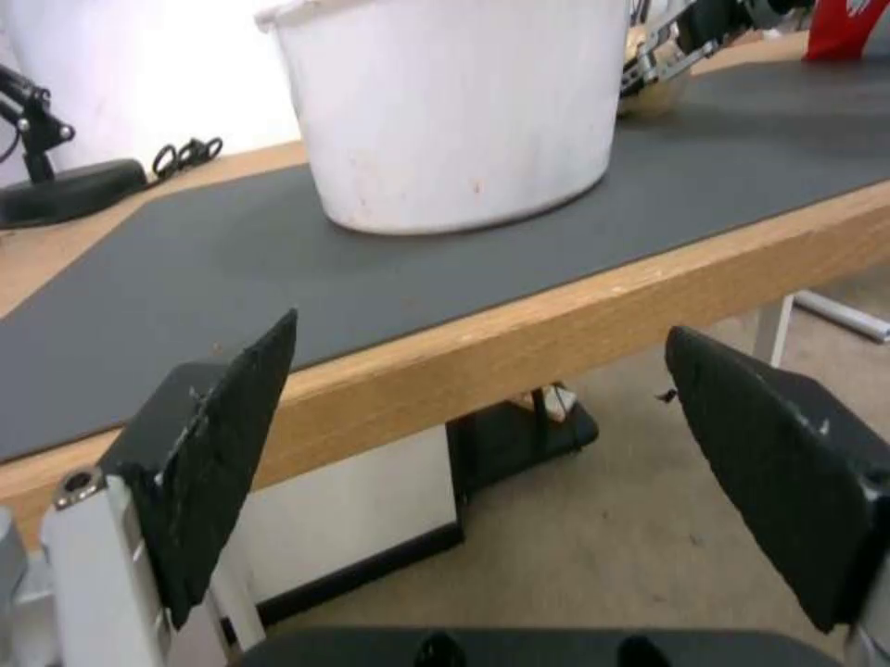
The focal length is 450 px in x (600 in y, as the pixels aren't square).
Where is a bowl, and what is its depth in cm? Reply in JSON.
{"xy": [464, 112], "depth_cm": 21.9}
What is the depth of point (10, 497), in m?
0.15
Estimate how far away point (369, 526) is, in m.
1.05
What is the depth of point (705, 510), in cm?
109.0
